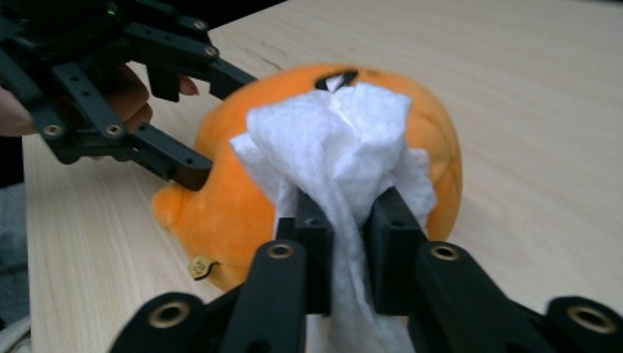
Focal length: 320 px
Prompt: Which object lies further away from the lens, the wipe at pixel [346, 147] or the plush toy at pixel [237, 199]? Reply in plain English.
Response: Between the wipe at pixel [346, 147] and the plush toy at pixel [237, 199], the one lying at greater depth is the plush toy.

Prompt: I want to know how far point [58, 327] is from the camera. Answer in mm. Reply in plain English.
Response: Measured from the camera, point [58, 327] is 178 mm away.

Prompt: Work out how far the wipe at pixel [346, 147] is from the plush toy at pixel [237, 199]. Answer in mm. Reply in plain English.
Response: A string stretched from the wipe at pixel [346, 147] to the plush toy at pixel [237, 199] would measure 46 mm.

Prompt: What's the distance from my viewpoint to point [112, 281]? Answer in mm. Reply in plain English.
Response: The range from the camera to point [112, 281] is 194 mm.

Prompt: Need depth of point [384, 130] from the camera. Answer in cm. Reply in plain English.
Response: From the lens, point [384, 130] is about 8.9 cm away.

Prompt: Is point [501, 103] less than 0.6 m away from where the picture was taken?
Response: Yes.

